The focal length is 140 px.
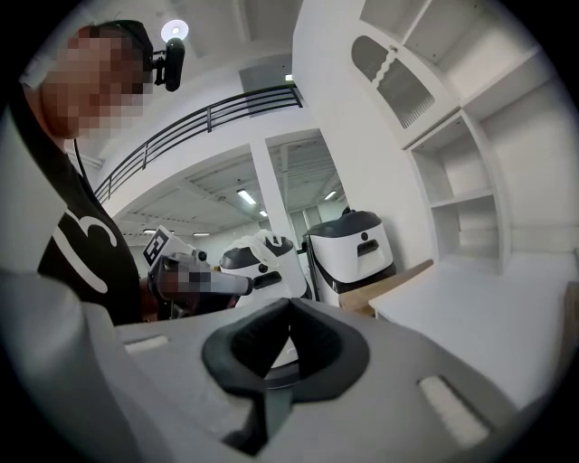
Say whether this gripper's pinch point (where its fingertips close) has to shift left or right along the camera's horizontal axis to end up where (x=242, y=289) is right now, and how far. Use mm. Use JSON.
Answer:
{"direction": "left", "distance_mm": 52}

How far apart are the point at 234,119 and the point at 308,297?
2.783 meters

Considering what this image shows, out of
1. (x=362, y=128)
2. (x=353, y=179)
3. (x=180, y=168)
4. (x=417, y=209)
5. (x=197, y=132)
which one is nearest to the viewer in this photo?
(x=417, y=209)

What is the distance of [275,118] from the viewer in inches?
66.04

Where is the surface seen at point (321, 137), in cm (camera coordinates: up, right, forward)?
(149.1, 49.8, 192.1)

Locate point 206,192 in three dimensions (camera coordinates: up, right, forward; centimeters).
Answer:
(88.7, -197.6, 287.0)

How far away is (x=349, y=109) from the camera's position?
3.113ft

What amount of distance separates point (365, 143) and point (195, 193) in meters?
3.054

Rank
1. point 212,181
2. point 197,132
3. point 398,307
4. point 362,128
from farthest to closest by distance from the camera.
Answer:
point 212,181
point 197,132
point 362,128
point 398,307

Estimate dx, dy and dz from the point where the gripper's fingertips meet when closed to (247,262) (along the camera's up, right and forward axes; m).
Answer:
(-0.136, -0.240, 0.645)

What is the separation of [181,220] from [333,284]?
194.02 inches

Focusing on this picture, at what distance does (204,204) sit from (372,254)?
398.2 centimetres

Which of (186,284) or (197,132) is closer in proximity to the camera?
(186,284)

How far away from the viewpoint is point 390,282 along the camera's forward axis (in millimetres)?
591

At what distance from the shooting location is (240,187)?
3229mm

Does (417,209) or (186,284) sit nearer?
(186,284)

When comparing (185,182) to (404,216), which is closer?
(404,216)

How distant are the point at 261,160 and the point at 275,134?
46.2cm

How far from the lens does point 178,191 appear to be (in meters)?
2.363

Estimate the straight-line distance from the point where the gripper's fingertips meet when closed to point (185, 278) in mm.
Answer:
137

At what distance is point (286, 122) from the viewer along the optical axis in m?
1.685

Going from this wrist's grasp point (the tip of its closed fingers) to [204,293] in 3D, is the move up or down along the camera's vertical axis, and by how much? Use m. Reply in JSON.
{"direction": "down", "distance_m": 0.027}

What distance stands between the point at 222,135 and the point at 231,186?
5.035 feet

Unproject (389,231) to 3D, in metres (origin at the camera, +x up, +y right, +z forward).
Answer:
(-0.011, 0.834, 1.007)

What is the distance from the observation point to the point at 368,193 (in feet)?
3.814

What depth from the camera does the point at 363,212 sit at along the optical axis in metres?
0.861

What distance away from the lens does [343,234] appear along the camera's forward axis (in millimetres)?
814
